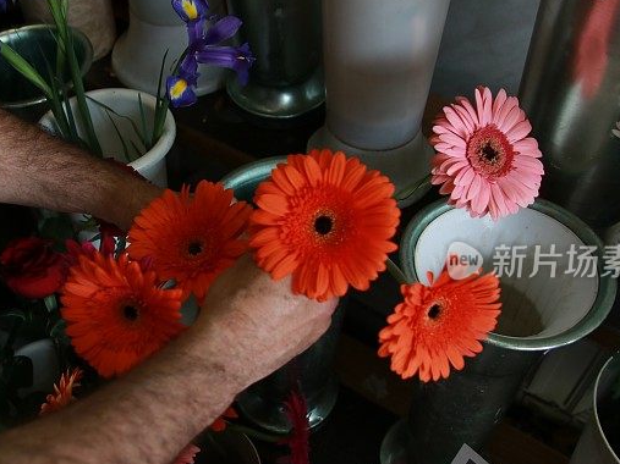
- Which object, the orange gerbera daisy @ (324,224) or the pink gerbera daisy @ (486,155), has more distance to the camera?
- The pink gerbera daisy.
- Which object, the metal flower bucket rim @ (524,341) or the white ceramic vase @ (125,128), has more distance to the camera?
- The white ceramic vase.
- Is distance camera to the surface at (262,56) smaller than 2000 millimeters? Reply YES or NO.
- YES.
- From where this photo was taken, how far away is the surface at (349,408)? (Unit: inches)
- Roughly 45.0 inches.
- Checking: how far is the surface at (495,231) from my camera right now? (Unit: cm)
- Roughly 89.0 centimeters.
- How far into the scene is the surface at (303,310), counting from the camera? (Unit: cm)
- Roughly 68.7 centimeters.
